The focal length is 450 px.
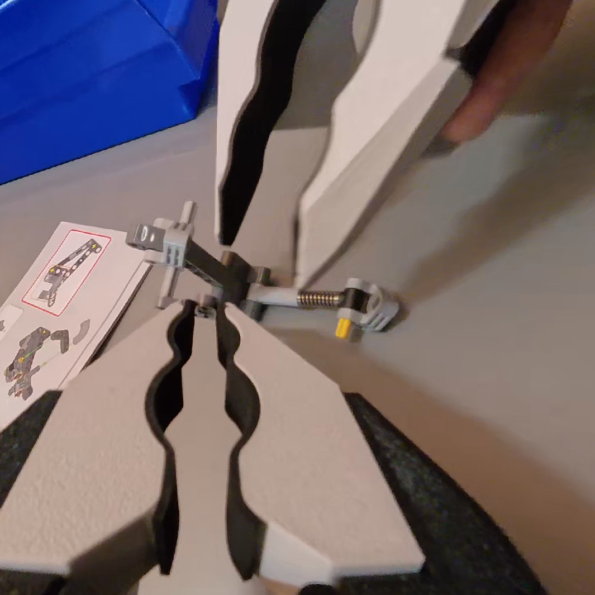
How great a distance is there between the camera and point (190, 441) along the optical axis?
180 mm

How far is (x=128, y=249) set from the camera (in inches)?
10.04

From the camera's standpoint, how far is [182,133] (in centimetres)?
29.6

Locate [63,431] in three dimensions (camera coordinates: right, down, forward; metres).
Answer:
(-0.045, 0.026, 0.076)

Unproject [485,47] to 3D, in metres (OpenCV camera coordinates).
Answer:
(0.036, -0.051, 0.114)

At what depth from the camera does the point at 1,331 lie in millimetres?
249

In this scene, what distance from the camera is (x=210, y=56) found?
316 millimetres

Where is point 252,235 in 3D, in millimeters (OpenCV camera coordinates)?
(-27, -29, 230)

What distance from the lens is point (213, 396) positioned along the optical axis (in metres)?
0.188

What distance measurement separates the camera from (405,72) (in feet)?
0.379

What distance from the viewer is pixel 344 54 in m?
0.171

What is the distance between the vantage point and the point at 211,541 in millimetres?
155
